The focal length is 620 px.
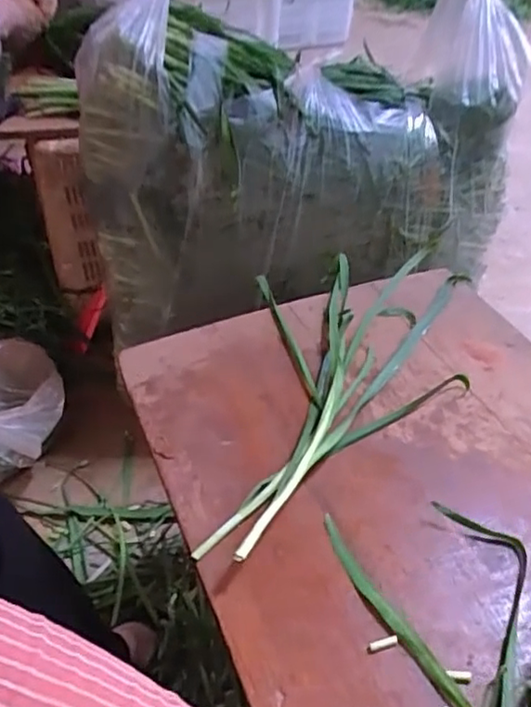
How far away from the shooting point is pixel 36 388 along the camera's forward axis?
95.3 cm

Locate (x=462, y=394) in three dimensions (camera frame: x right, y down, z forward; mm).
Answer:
(196, 41, 609)

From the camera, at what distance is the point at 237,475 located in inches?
21.68

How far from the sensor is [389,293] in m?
0.750

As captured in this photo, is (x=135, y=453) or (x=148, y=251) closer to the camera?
(x=148, y=251)

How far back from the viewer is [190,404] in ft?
2.007

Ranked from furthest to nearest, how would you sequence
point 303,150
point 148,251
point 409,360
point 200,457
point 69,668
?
1. point 148,251
2. point 303,150
3. point 409,360
4. point 200,457
5. point 69,668

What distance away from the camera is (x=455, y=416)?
23.43 inches

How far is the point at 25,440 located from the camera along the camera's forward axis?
854mm

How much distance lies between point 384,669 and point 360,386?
0.268m

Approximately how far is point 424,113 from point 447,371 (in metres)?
0.396

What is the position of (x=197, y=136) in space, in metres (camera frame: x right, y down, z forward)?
(-0.085, -0.271, 0.785)

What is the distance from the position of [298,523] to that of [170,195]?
462 mm

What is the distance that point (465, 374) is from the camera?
0.618 m

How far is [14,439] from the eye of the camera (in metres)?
0.857

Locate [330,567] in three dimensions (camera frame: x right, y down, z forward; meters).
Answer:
(0.051, 0.167, 0.479)

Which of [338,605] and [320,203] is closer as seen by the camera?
[338,605]

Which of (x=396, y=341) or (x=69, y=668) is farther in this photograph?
(x=396, y=341)

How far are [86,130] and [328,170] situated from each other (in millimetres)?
307

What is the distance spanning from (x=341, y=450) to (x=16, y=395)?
0.593m

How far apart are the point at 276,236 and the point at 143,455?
0.436m

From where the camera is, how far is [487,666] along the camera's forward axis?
0.420m

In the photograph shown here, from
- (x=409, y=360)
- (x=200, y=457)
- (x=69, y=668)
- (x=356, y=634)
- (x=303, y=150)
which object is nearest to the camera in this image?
(x=69, y=668)
